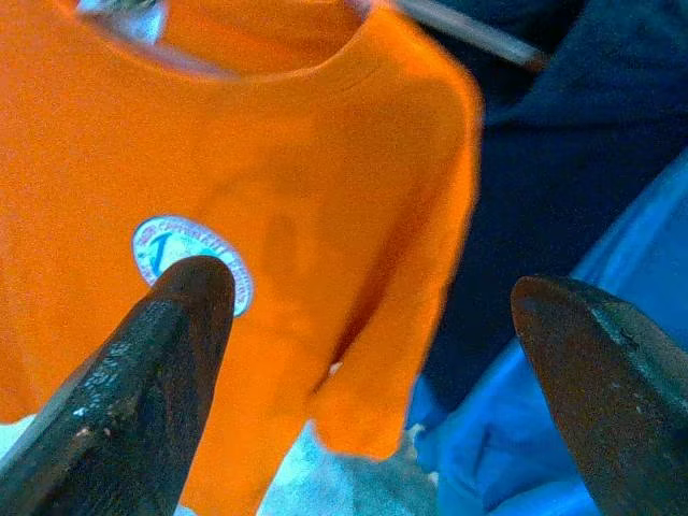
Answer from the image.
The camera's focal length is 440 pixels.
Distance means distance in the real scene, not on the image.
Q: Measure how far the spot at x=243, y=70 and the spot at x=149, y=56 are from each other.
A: About 4.6 cm.
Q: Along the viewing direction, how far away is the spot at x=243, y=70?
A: About 19.8 cm.
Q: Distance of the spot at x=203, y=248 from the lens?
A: About 25.7 cm.
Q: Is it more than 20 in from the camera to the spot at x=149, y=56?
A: No.
